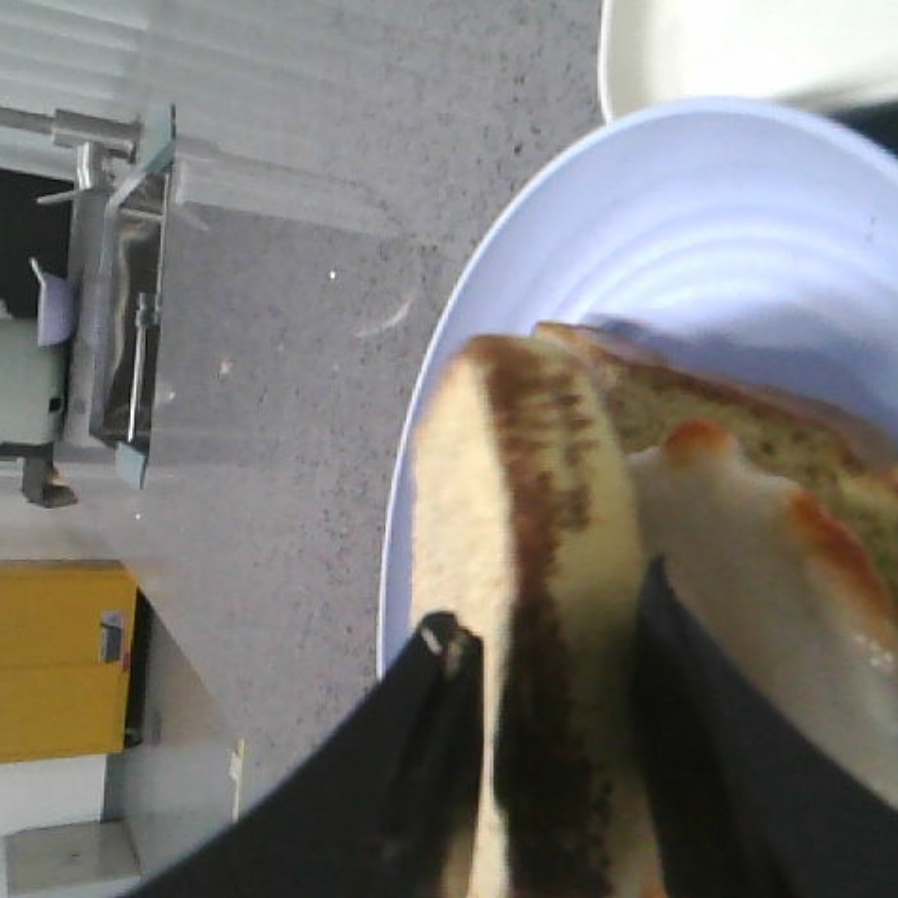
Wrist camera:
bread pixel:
503,483
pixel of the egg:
768,577
